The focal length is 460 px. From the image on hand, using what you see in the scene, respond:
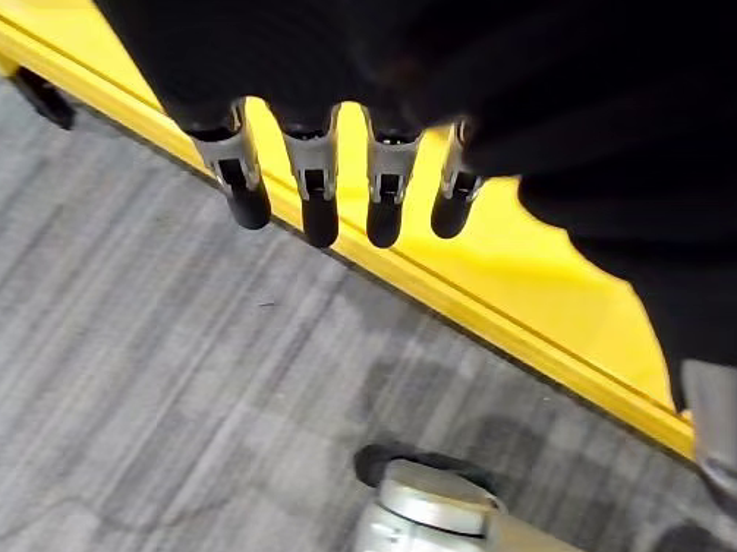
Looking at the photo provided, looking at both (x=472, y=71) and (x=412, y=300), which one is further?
(x=412, y=300)

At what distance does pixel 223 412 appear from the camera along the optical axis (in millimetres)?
583

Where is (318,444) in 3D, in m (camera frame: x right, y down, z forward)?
(-0.066, 0.223, 0.582)

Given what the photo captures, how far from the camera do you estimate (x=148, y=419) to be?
0.57 meters

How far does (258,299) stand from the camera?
2.061 ft

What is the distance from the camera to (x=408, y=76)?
0.07 metres

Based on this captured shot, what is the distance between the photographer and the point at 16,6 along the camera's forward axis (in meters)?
0.47

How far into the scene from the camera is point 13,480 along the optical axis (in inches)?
21.13

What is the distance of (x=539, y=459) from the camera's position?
602 millimetres

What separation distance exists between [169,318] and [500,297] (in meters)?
0.43

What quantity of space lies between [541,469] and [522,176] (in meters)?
0.62

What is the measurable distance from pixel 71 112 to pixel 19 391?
39.3 centimetres

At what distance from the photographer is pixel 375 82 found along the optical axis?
73 millimetres

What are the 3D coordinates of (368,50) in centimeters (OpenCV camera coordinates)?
(0.0, -3.0, 6.7)

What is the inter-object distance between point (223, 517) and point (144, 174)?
483mm

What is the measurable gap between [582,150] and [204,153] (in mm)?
93

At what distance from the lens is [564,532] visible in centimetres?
57.8

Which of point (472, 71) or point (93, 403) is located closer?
point (472, 71)

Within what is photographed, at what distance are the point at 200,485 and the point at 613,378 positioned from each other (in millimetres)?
498

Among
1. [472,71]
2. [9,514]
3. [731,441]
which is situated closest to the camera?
[472,71]

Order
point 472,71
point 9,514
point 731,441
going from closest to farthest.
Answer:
point 472,71
point 731,441
point 9,514

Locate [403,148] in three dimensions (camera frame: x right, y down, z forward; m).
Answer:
(0.009, -0.032, 0.122)
